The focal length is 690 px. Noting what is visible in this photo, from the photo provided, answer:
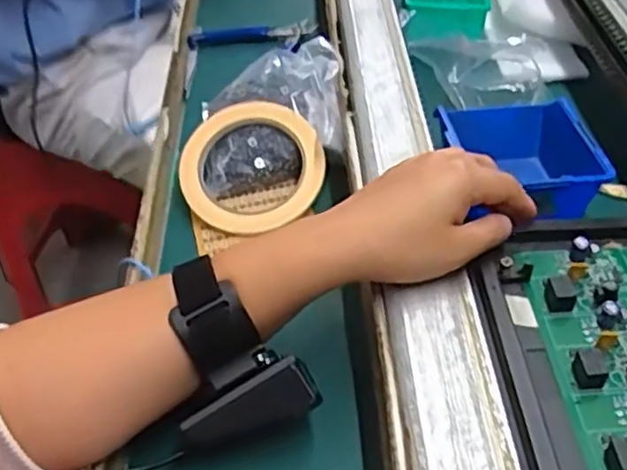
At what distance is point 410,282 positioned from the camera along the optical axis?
371mm

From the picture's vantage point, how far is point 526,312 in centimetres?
37.9

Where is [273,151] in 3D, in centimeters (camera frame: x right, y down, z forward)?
(-3.0, -6.5, 53.6)

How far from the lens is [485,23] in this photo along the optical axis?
78.6 centimetres

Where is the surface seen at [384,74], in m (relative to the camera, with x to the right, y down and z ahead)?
(0.055, -0.126, 0.537)

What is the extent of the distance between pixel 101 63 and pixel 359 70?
424 mm

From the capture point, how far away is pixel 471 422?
1.037 feet

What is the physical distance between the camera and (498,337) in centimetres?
35.9

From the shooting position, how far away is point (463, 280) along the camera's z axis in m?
0.388

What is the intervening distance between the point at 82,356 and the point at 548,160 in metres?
0.481

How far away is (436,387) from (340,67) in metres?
0.313

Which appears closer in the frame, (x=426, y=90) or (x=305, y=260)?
(x=305, y=260)

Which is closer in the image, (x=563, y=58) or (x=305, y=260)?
(x=305, y=260)

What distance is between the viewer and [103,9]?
83.3 centimetres

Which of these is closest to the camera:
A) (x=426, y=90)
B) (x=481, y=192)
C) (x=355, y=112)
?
(x=481, y=192)

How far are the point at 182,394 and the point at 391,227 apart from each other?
138mm

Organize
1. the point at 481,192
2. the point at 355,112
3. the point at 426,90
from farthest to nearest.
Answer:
the point at 426,90 > the point at 355,112 > the point at 481,192

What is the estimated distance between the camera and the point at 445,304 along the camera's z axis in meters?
0.369

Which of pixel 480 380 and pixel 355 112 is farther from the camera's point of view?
pixel 355 112

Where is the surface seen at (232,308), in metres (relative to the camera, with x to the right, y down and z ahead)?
(-0.040, 0.036, 0.347)

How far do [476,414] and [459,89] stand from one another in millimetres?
470

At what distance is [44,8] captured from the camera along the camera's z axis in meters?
0.787

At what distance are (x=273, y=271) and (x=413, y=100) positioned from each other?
0.219 m
